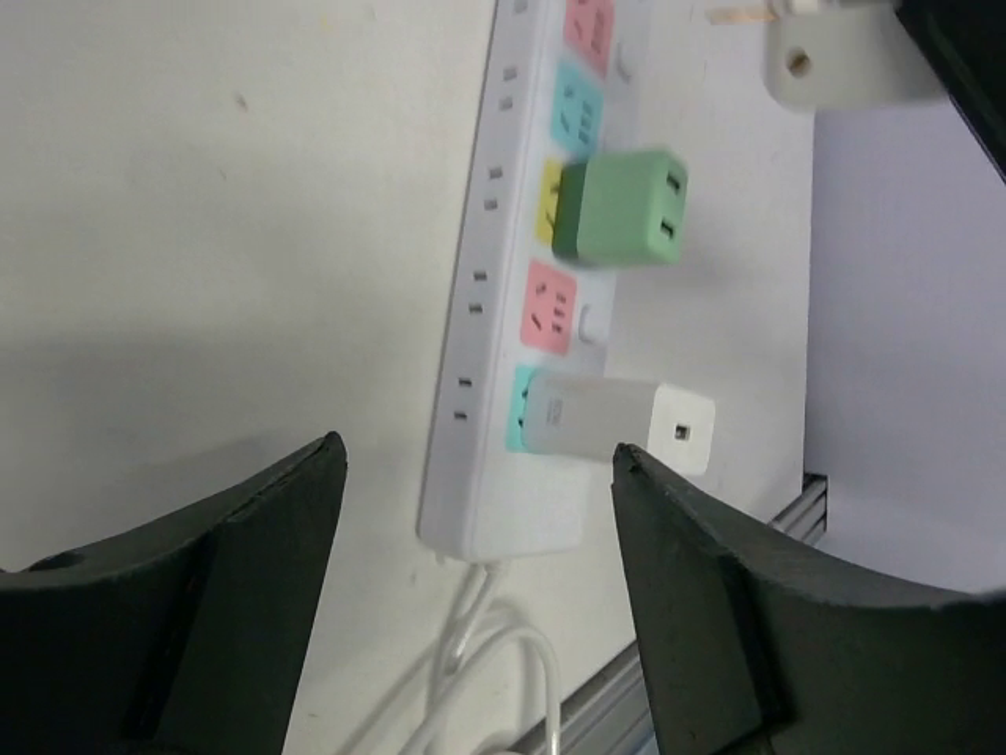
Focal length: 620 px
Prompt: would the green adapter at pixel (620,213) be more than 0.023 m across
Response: yes

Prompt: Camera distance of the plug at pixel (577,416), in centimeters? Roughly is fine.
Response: roughly 23 cm

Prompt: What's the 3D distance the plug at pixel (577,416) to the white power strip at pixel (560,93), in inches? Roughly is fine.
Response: roughly 5 in

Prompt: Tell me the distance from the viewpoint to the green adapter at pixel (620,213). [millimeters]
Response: roughly 229 mm

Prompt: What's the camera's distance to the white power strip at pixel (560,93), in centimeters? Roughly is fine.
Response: roughly 25 cm

